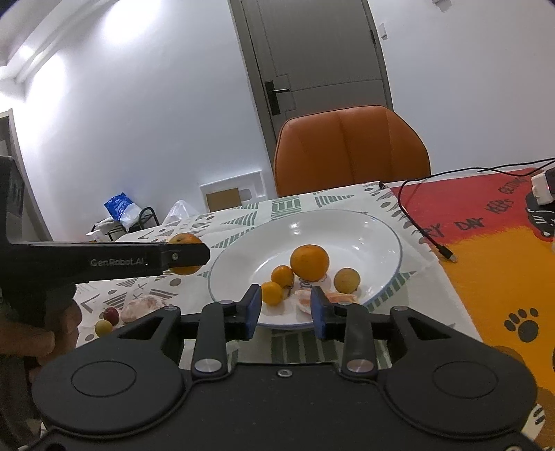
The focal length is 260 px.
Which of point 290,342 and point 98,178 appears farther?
point 98,178

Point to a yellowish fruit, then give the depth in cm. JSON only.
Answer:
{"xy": [347, 280], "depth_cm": 23.9}

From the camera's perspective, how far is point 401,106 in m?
1.353

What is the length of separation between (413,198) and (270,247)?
271 mm

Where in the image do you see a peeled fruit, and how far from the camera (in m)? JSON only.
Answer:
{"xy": [143, 307], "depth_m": 0.282}

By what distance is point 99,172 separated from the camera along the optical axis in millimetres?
1756

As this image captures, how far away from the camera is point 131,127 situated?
1.601 meters

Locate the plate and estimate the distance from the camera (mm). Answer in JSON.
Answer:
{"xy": [364, 226], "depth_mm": 306}

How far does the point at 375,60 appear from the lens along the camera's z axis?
1.361 metres

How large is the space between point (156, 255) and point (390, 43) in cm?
166.5

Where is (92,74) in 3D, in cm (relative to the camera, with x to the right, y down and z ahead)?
(-156.7, -126.1, 137.7)

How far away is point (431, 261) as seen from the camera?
24.3 centimetres

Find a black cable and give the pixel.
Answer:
(423,232)

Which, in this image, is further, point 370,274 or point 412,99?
point 412,99

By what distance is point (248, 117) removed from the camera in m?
1.583

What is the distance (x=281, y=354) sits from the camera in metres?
0.206

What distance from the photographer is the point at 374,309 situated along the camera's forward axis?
0.225 meters

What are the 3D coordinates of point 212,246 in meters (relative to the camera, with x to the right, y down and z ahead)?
(-0.119, 0.028, 0.417)

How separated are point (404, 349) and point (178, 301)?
29.6 centimetres

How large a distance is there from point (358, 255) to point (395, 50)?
1461 mm

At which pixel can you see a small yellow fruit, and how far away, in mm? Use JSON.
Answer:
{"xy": [103, 327], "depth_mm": 251}

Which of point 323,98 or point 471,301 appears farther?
point 323,98
